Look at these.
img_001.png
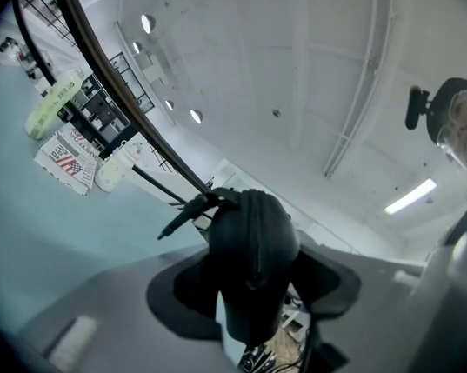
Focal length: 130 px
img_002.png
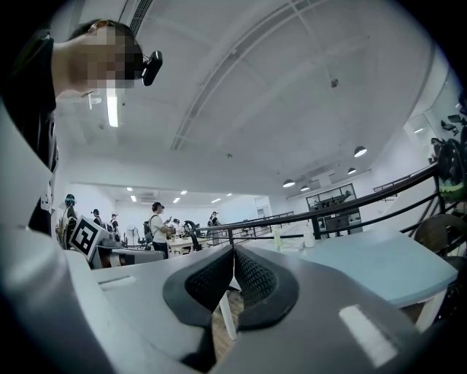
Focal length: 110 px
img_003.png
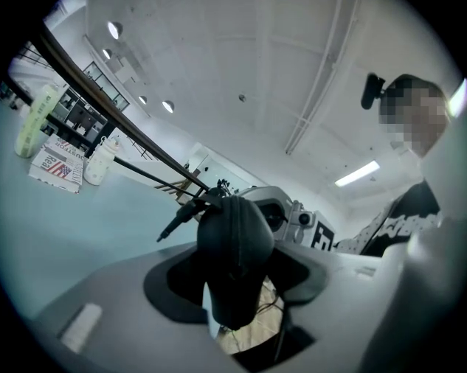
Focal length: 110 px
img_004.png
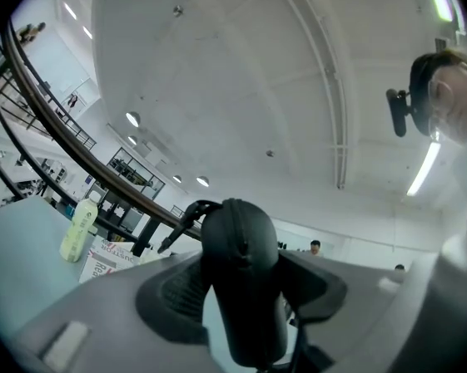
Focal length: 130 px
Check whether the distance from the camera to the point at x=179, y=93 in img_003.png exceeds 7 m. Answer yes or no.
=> no
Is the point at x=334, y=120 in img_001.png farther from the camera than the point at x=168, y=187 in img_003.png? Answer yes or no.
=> no
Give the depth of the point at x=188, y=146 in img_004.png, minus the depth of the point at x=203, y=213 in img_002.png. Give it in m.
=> -1.06 m
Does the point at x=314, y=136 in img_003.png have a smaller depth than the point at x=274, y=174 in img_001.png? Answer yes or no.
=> yes
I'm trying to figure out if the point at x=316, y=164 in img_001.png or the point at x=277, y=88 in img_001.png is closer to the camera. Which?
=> the point at x=277, y=88 in img_001.png
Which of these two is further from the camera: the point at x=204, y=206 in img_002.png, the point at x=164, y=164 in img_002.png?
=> the point at x=204, y=206 in img_002.png
